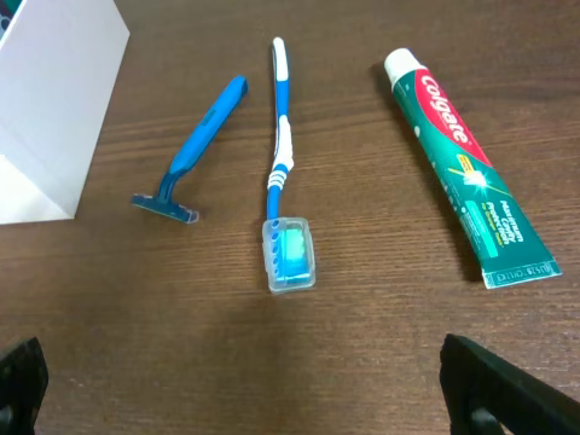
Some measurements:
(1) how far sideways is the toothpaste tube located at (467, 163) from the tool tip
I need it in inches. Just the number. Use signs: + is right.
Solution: 4.4
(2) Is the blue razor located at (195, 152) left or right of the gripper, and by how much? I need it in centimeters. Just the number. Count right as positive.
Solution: -2.4
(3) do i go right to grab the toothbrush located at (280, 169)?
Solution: Yes
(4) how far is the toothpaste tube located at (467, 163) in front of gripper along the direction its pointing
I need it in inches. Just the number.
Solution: 4.3
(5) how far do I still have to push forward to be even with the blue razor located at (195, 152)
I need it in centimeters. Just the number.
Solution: 15.8
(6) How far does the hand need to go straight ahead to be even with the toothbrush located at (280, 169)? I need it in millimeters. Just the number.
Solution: 138
